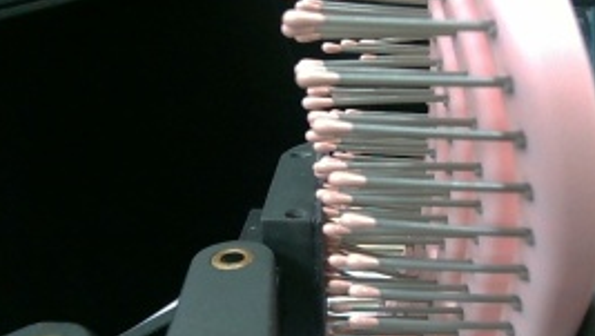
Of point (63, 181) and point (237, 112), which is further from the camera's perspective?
point (237, 112)

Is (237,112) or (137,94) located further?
(237,112)

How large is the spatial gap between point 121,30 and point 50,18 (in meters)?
0.13

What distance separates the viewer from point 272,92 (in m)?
1.35

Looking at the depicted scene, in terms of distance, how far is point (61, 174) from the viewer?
3.652ft

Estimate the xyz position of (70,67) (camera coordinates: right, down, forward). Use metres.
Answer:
(-0.465, -0.206, 1.079)

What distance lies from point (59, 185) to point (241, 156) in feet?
1.42

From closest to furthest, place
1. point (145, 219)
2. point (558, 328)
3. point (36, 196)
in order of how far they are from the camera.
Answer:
point (558, 328)
point (36, 196)
point (145, 219)

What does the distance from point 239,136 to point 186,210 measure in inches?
9.29

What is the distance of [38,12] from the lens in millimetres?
1022

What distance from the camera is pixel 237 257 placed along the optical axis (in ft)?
0.26

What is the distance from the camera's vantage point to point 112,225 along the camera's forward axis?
1.19m

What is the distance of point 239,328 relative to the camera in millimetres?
61

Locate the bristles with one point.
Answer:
[411,203]

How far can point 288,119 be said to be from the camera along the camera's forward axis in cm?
139.4

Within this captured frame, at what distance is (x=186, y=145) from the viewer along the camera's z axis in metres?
1.25

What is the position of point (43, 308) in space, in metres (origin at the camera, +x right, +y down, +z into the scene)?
(-0.564, 0.317, 1.146)

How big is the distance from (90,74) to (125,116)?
0.373ft
